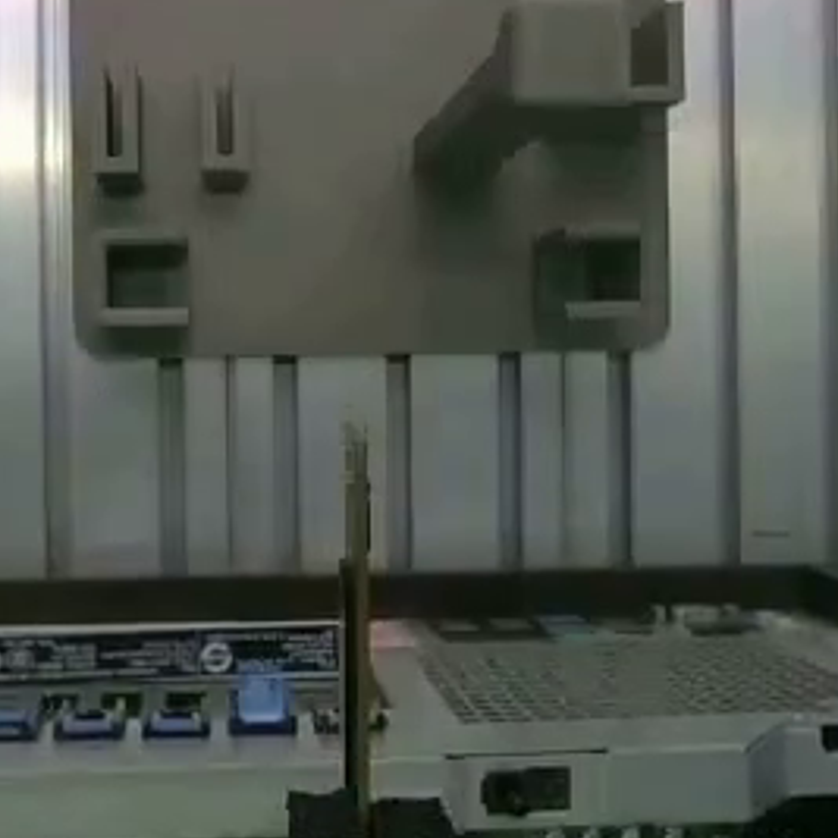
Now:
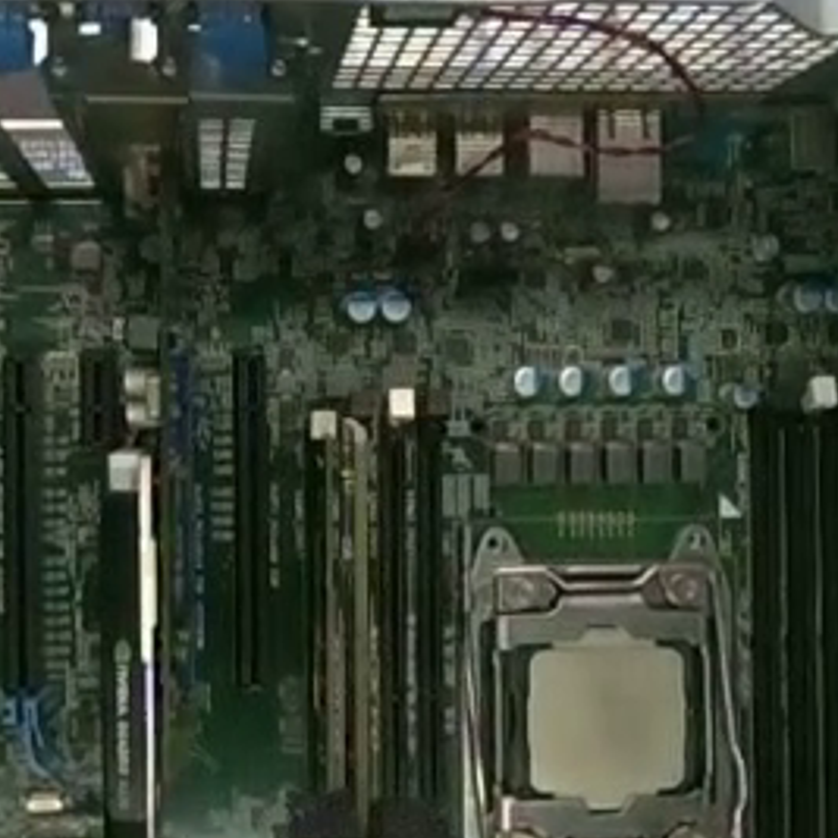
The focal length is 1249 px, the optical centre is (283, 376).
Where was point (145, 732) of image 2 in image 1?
out of view
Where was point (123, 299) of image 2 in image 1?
hidden
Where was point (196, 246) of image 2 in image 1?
hidden
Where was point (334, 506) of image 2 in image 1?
out of view
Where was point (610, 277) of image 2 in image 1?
hidden
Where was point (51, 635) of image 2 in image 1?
out of view
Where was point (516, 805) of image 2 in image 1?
out of view
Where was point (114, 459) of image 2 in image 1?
out of view
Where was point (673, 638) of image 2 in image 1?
out of view
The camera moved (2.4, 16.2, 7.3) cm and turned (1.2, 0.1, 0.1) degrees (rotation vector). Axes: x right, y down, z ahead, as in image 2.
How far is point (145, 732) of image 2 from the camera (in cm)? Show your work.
Match in image 1: out of view, so can't triangulate
Estimated depth: about 26.8 cm
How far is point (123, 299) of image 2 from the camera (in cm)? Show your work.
Match in image 1: hidden, so can't triangulate
Estimated depth: about 34.0 cm
